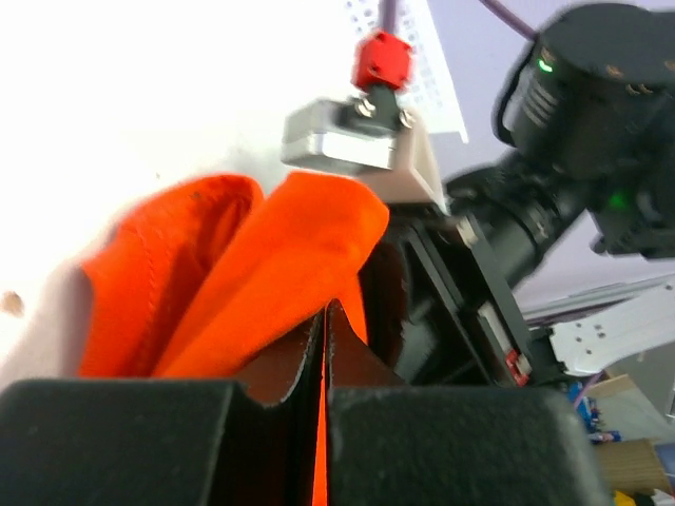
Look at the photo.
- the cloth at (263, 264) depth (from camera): 4.7 in
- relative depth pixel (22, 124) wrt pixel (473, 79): -19.7 in
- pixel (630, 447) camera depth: 84.2 in
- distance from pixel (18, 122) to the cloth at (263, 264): 2.9 in
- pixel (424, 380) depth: 7.6 in
